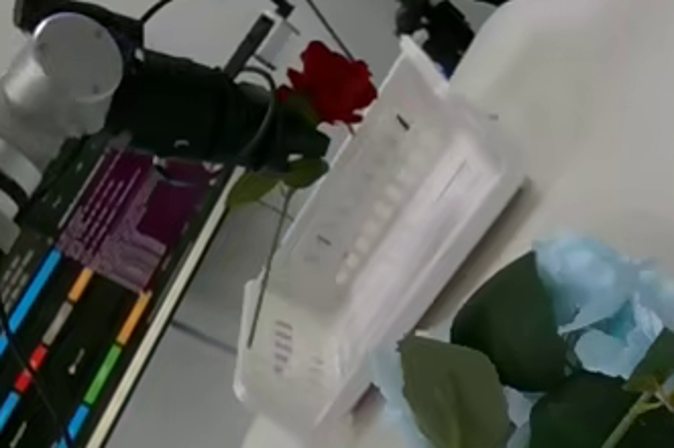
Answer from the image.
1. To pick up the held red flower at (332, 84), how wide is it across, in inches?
2.8 in
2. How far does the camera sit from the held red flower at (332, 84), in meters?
0.744 m
